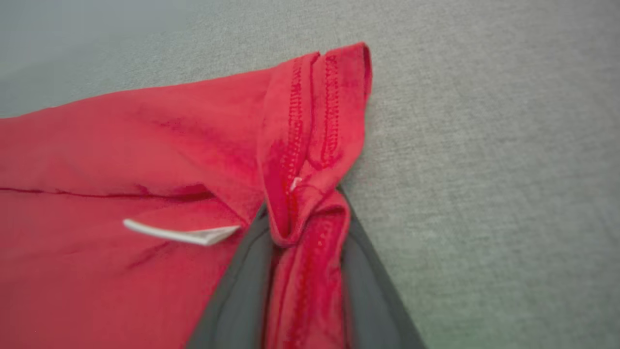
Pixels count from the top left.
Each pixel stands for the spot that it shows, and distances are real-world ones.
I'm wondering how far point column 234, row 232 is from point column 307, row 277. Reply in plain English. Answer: About 3.8 cm, straight-line.
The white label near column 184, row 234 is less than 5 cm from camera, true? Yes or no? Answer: no
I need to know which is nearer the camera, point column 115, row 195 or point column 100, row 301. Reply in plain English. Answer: Closer: point column 100, row 301
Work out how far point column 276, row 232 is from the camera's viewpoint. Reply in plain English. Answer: 7.8 cm, roughly.
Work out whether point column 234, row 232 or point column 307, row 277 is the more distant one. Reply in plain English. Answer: My answer is point column 234, row 232.
